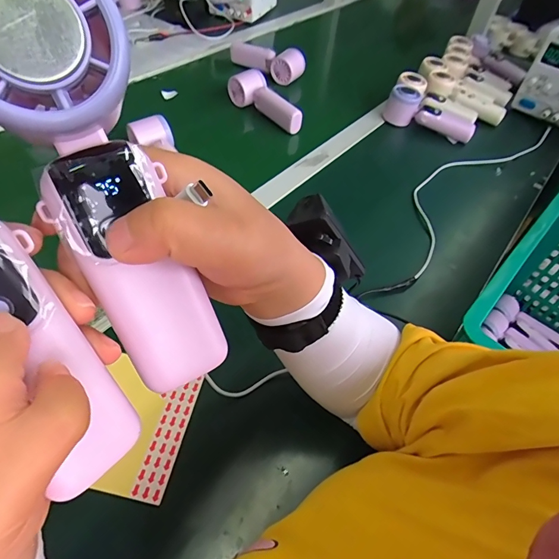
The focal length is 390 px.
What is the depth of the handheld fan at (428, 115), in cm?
74.4
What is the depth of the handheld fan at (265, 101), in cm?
71.7
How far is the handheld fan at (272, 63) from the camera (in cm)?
84.4
